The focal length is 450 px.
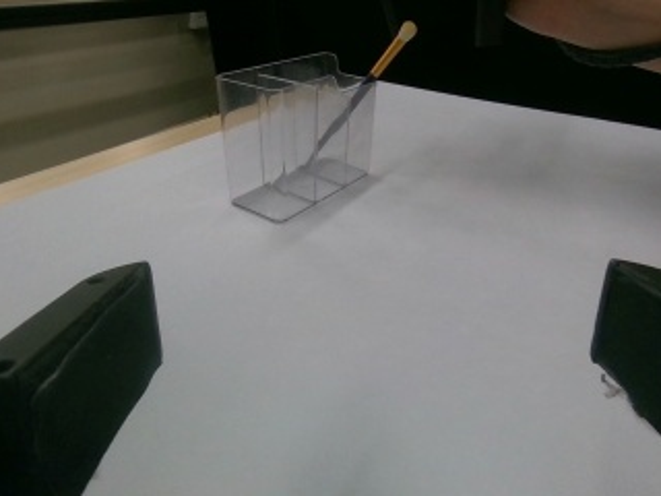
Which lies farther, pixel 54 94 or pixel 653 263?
pixel 54 94

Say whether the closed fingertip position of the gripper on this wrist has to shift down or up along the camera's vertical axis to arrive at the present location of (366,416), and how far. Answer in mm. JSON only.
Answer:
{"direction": "down", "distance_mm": 69}

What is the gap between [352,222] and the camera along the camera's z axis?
0.345 metres

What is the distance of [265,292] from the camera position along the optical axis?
27.2 centimetres

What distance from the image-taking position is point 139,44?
60.52 inches

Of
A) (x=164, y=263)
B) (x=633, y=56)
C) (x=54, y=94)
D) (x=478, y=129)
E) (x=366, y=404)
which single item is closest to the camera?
(x=366, y=404)

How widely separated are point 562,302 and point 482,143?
0.272 metres

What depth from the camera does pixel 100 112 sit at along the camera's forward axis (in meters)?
1.507

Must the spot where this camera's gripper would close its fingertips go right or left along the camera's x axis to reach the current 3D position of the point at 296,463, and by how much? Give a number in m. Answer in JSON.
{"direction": "left", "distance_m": 0.024}

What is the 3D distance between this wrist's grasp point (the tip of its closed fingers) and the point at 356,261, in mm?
190

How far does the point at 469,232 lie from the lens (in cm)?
33.8

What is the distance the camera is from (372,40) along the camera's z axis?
1.122 metres

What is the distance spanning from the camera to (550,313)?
26.3 cm

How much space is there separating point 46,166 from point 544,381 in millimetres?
1606

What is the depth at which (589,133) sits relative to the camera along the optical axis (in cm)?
53.6

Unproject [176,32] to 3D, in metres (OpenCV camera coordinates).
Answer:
(-0.567, -0.797, 1.637)

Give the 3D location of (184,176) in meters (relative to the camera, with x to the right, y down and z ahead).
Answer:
(-0.133, -0.065, 0.407)

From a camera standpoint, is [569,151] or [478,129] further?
[478,129]

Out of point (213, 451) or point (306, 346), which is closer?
point (213, 451)

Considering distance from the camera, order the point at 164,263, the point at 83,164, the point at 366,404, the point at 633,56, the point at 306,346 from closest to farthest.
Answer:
1. the point at 366,404
2. the point at 306,346
3. the point at 164,263
4. the point at 633,56
5. the point at 83,164

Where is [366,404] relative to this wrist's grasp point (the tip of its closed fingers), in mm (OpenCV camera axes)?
(6, 65, 93)

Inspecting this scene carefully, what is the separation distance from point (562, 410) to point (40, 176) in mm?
498

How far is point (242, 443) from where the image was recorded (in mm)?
187

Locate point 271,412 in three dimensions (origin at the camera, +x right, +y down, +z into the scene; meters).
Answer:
(-0.026, 0.074, 0.201)

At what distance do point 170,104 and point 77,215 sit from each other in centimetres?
153.7

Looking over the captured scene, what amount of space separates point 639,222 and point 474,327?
0.692ft

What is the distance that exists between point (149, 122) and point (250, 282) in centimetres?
160.9
